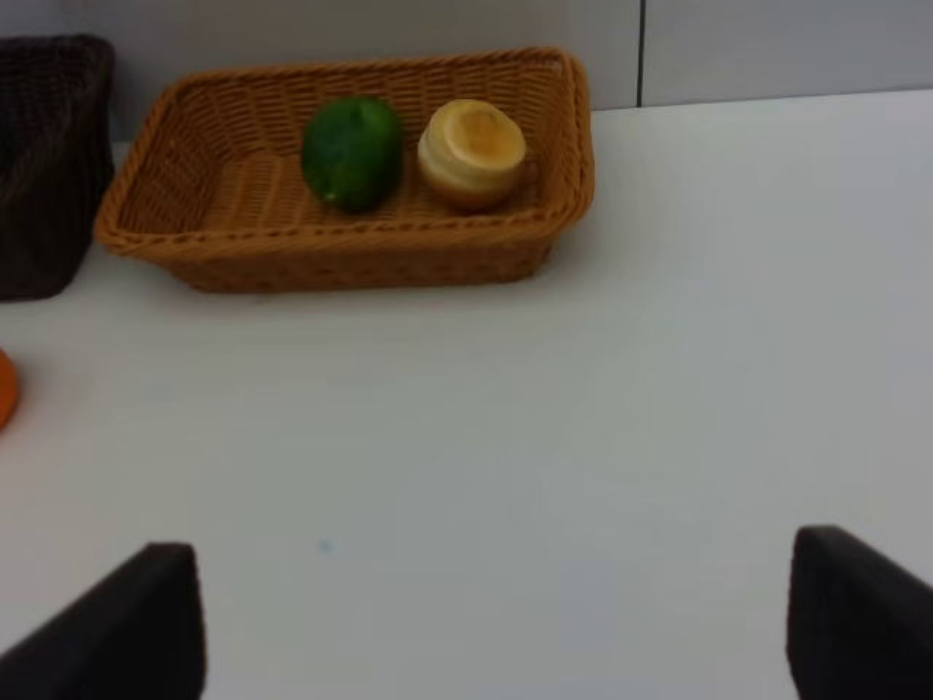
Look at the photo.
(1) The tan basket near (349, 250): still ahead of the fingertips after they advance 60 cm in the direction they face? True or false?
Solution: False
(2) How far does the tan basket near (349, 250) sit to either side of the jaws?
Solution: Left: 2.7 in
